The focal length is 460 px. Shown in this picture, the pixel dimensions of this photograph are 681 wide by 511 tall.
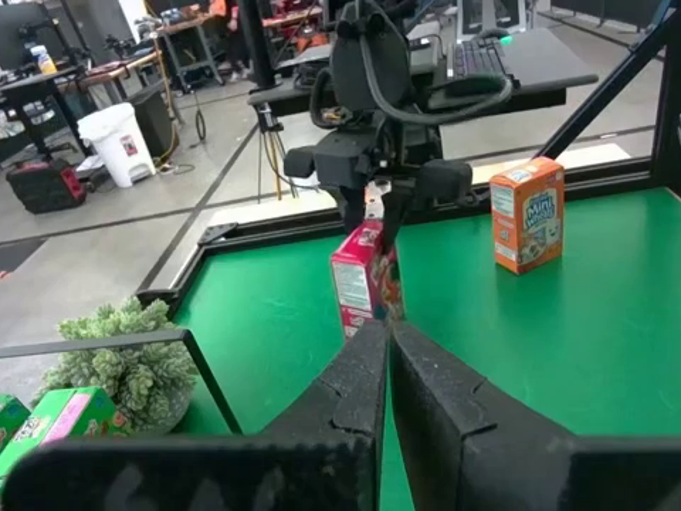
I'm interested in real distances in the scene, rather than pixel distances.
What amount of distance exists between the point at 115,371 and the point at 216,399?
111 millimetres

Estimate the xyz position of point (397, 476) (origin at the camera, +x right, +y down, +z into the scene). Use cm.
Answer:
(4.8, 18.6, 38.3)

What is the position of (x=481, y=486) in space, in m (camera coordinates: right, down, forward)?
(0.016, 0.026, 0.052)

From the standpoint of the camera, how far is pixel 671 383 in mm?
397

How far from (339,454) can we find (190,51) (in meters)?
6.178

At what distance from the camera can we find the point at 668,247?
546mm

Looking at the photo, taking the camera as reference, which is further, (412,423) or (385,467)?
(385,467)

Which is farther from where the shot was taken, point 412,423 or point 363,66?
point 363,66

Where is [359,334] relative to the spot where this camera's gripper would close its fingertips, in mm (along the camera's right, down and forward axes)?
(-7, -4, -13)

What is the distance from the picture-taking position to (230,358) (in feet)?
1.829

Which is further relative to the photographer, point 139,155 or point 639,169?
point 139,155

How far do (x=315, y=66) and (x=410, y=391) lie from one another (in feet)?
3.831

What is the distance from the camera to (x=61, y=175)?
12.292 feet

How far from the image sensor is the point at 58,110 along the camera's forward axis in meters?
4.323

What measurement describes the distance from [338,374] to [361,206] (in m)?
0.417

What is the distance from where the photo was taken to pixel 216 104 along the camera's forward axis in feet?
17.778

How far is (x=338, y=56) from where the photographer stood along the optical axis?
344 millimetres

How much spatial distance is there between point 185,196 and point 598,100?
10.729 ft

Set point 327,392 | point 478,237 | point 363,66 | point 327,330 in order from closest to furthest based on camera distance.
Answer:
point 327,392 < point 363,66 < point 327,330 < point 478,237

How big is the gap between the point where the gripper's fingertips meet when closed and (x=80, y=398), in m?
0.277

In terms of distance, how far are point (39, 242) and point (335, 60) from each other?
378.5cm

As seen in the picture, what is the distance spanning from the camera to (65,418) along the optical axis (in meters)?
0.290

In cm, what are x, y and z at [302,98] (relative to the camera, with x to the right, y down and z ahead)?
(-9.1, -38.0, 111.8)

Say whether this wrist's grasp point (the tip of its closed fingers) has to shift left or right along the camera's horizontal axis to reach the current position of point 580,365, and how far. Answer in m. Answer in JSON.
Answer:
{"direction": "right", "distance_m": 0.219}

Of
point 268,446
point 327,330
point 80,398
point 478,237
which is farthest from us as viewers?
point 478,237

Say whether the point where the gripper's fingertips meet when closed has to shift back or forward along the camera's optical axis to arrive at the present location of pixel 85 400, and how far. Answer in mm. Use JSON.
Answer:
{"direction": "forward", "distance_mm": 191}

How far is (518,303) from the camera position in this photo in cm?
52.6
